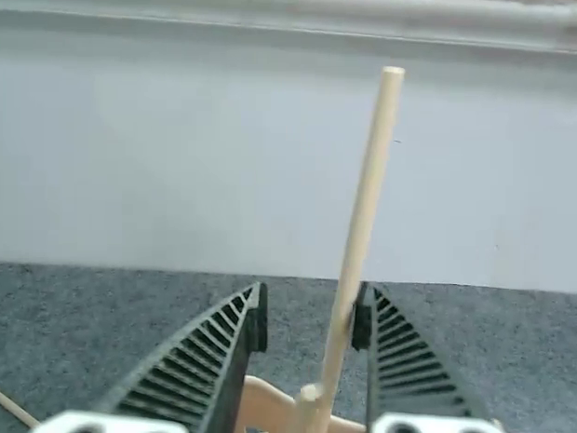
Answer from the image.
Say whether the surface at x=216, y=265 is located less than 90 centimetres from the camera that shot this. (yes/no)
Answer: Yes
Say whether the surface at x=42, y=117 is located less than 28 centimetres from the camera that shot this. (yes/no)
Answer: No
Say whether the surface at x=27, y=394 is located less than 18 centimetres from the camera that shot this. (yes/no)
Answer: No
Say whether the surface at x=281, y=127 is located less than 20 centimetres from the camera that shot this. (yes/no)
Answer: No
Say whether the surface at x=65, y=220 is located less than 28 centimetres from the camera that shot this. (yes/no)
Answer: No
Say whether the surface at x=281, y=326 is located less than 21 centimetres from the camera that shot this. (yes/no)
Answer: No
